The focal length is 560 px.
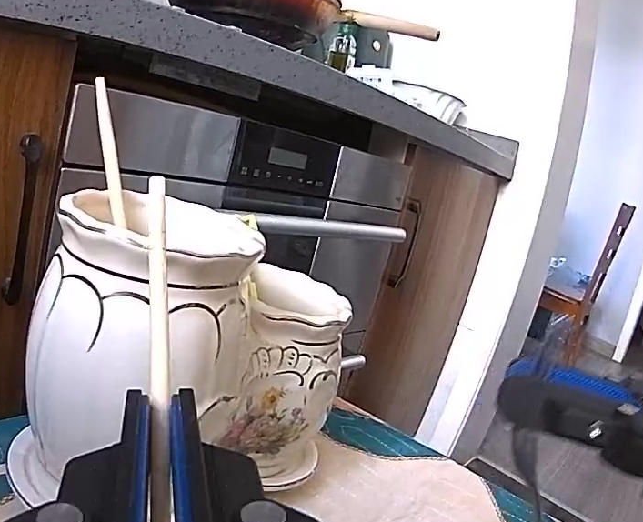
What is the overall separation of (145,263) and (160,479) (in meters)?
0.096

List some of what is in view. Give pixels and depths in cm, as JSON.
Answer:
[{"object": "tall white ceramic jar", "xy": [97, 350], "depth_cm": 18.6}, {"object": "pale wooden chopstick", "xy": [159, 296], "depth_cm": 14.2}, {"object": "white plate", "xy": [31, 468], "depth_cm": 22.5}]

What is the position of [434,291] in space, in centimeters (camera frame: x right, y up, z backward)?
(23.5, -6.0, -114.0)

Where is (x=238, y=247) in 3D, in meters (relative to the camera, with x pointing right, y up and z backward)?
(-0.032, 0.005, -0.214)

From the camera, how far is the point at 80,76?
44.8cm

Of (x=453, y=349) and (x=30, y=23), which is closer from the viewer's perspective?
(x=30, y=23)

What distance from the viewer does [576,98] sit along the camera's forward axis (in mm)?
1228

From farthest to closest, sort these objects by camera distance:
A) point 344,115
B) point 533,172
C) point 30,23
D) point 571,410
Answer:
point 533,172
point 344,115
point 30,23
point 571,410

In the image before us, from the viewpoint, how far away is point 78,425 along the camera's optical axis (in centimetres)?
19.2

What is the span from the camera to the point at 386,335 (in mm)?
1040

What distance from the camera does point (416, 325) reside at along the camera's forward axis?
1128 mm

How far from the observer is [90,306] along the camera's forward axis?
0.611 feet

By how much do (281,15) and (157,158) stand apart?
452mm

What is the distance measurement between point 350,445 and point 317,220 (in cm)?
35.6

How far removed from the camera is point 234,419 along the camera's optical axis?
0.238 m

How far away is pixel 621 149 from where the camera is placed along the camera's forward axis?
3.183m

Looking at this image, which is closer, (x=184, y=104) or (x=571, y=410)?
(x=571, y=410)

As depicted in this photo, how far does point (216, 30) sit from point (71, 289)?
0.388 m
